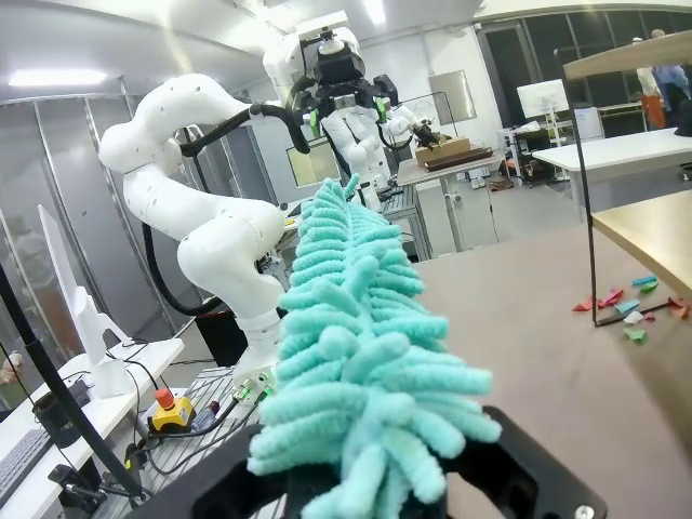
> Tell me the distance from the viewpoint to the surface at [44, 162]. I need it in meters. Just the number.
2.41
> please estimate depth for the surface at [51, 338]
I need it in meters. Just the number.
2.25
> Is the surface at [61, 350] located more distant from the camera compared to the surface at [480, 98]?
no
